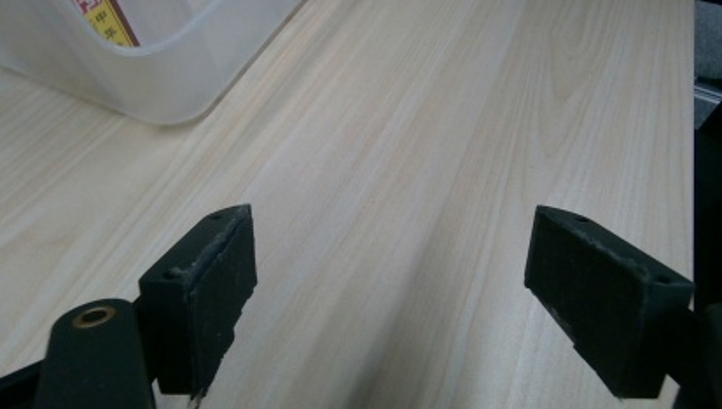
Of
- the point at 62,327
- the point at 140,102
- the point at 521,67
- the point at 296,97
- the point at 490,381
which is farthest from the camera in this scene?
the point at 521,67

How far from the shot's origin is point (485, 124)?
0.645ft

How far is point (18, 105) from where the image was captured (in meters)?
0.19

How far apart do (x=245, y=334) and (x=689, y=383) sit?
0.12m

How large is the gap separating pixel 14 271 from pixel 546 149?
0.24 meters

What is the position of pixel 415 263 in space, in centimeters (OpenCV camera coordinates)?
(2.2, 2.4, 15.7)

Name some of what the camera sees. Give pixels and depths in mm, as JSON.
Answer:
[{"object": "bare wooden table", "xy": [441, 133], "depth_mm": 192}, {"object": "box", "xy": [105, 16], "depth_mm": 154}, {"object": "translucent plastic bin", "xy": [154, 77], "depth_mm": 145}]

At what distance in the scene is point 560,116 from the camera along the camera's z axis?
0.20m

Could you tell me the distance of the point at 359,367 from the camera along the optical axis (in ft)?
0.45

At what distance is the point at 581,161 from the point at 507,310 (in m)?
0.09

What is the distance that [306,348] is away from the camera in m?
0.14

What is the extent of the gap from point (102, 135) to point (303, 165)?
0.10 metres

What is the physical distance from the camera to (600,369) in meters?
0.07

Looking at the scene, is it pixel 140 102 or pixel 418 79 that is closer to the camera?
pixel 140 102

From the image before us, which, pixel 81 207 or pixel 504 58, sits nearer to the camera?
pixel 81 207

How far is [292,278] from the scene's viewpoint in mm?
151

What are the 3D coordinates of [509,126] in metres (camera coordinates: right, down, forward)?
(0.077, -0.040, 0.197)

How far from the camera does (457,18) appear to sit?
0.24 m
